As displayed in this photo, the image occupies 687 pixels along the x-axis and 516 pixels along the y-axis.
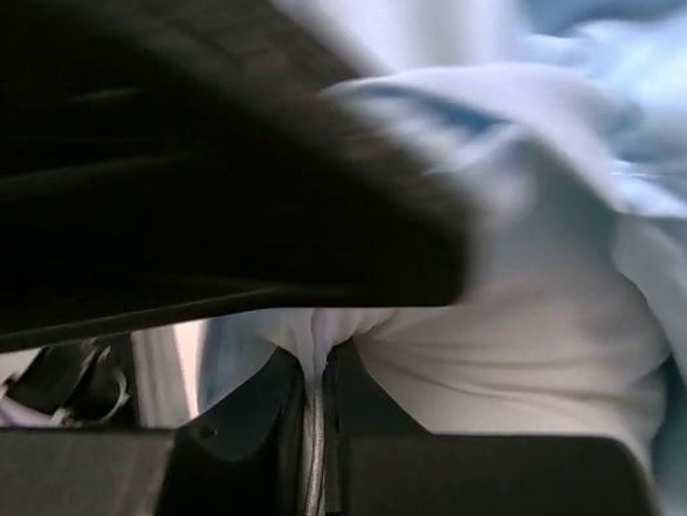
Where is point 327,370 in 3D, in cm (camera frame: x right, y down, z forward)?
(-0.3, 2.3, 10.7)

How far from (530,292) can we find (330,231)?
0.09m

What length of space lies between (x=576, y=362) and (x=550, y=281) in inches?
1.07

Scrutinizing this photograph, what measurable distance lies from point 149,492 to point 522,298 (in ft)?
0.39

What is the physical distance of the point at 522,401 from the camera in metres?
0.14

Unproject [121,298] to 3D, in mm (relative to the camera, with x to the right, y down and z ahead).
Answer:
(-31, 6, 73)

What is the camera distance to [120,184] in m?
0.06

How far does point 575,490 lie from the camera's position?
31mm

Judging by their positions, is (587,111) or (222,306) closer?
(222,306)

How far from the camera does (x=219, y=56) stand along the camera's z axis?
5.2 cm

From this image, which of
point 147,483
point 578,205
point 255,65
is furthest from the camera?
point 578,205

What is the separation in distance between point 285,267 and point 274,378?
0.04m

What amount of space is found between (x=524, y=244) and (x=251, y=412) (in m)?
0.08

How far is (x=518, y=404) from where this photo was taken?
0.462ft

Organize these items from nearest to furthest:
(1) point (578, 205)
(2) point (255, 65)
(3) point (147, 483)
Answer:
1. (3) point (147, 483)
2. (2) point (255, 65)
3. (1) point (578, 205)

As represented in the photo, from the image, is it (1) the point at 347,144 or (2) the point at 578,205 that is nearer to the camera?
(1) the point at 347,144

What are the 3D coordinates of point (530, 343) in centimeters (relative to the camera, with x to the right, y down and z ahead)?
(5.1, 2.3, 13.9)

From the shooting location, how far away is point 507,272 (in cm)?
13.2

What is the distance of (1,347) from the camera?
0.238 ft

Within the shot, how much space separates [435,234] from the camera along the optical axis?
2.38 inches

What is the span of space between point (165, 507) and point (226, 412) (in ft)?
0.17

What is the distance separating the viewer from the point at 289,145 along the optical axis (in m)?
0.06

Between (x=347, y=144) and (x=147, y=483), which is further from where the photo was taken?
(x=347, y=144)
